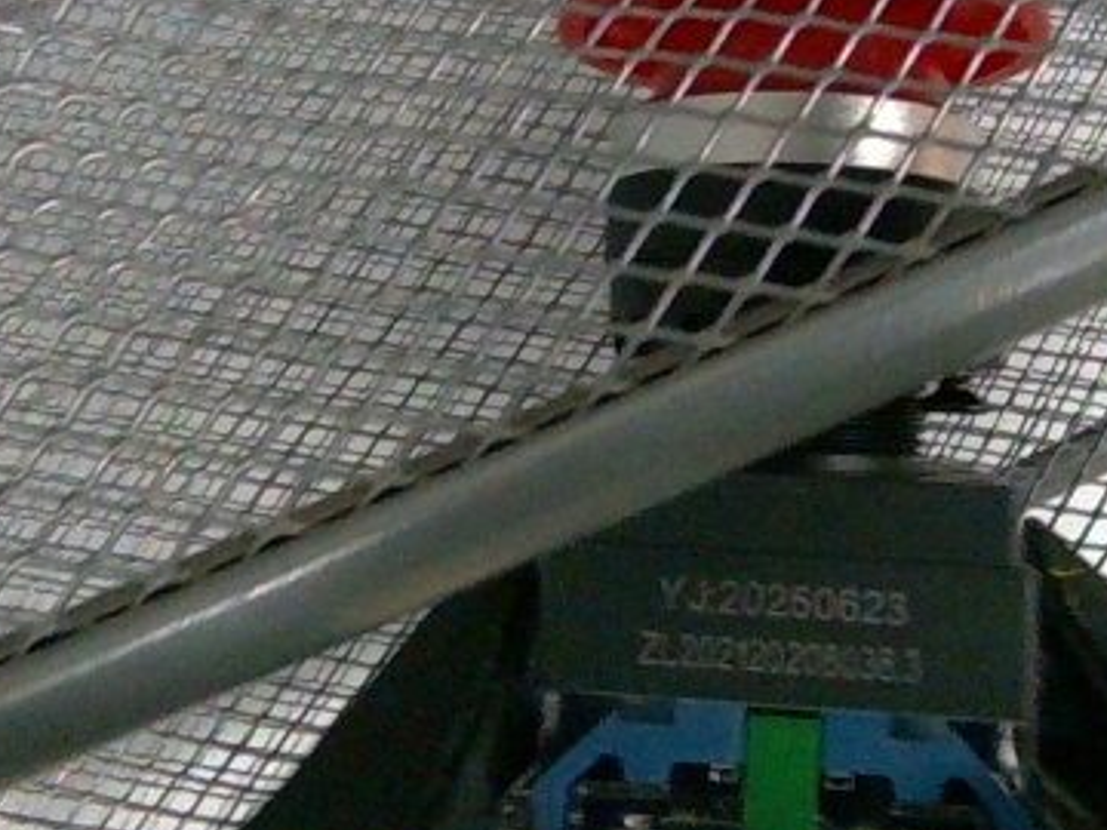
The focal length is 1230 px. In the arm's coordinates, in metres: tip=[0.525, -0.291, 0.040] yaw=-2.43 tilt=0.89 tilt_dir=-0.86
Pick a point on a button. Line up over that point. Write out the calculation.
Button: pixel (804, 7)
Where the gripper would land: (755, 513)
Error right in the image ~ 0.002 m
Error up in the image ~ 0.031 m
Image right, in the arm's axes = (cos(yaw), sin(yaw)) = (cos(-2.43), sin(-2.43)) = (-0.757, -0.653)
Image up, in the arm's axes = (-sin(yaw), cos(yaw)) = (0.653, -0.757)
Move = error right * image right + error up * image up = 0.002 * (-0.757, -0.653) + 0.031 * (0.653, -0.757) = (0.019, -0.025) m
Goal = tip + move = (0.525, -0.291) + (0.019, -0.025) = (0.544, -0.316) m
Distance to move = sqrt(0.019**2 + (-0.025)**2) = 0.031 m
Lined up to begin with (within 0.02 m)? 0.031 >= 0.02, so no
